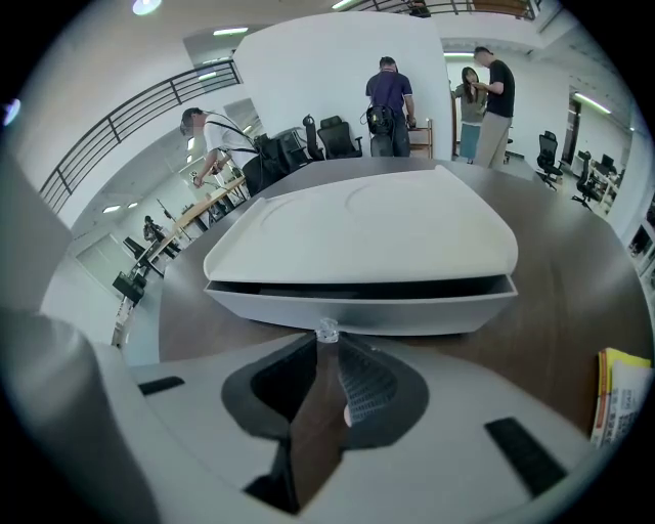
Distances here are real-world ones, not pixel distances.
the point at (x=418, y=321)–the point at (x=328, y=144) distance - 286.6 cm.
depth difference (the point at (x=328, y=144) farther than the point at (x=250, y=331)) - 202.2 cm.
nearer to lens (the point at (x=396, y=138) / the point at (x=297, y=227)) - The point at (x=297, y=227).
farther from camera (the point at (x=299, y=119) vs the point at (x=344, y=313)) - The point at (x=299, y=119).
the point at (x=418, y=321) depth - 8.6 cm.
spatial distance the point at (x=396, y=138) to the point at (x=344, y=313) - 191.9 cm.
